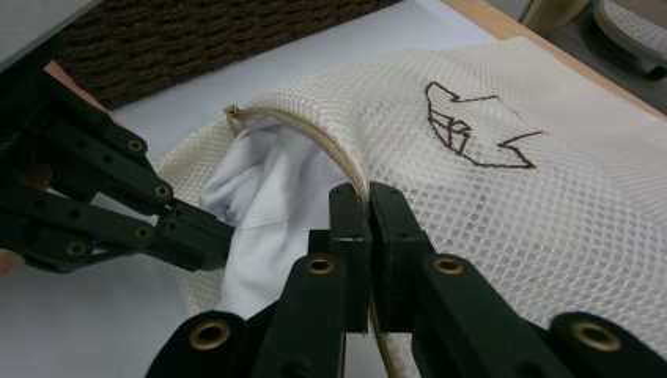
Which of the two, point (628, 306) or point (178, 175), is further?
point (178, 175)

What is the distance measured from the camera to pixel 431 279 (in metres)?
0.065

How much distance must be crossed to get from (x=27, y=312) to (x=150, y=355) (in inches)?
2.64

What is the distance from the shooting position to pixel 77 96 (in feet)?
0.442

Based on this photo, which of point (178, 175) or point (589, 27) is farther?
point (589, 27)

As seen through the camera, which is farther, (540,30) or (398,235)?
(540,30)

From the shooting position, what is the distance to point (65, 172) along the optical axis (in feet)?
0.451

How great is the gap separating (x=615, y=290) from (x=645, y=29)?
70.27 inches

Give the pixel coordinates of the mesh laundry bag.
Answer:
(504, 205)

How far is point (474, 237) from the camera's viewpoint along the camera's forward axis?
0.136 metres

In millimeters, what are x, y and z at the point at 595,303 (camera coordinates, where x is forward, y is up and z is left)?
(137, -46, -106)

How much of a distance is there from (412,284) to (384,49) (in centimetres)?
28.8

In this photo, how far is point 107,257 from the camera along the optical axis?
0.429 feet

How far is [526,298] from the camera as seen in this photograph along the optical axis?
0.452 ft

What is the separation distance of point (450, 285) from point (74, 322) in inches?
7.63

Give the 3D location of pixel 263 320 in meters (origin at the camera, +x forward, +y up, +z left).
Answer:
(0.062, -0.024, 0.013)

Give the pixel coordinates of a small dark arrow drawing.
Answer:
(472, 131)

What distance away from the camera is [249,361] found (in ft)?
0.181

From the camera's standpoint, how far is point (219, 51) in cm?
26.8
